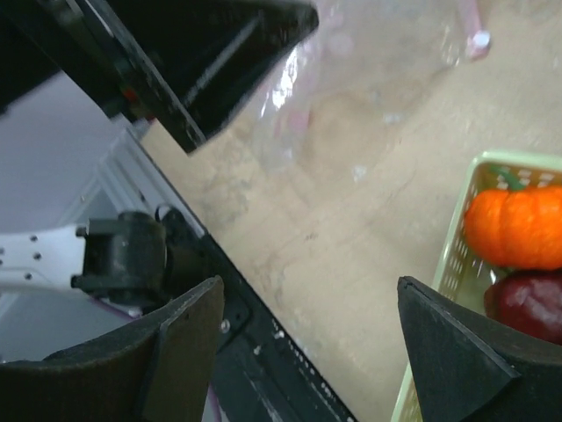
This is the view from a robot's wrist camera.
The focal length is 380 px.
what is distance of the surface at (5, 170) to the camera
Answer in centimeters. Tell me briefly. Around 56.9 centimetres.
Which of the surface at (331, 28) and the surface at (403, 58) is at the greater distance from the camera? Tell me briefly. The surface at (331, 28) is the farther one.
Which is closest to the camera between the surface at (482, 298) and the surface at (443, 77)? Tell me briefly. The surface at (482, 298) is in front.
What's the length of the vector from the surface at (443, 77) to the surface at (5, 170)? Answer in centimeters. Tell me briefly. approx 59.1 centimetres
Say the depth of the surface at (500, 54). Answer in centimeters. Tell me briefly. I'd say 36.4 centimetres.
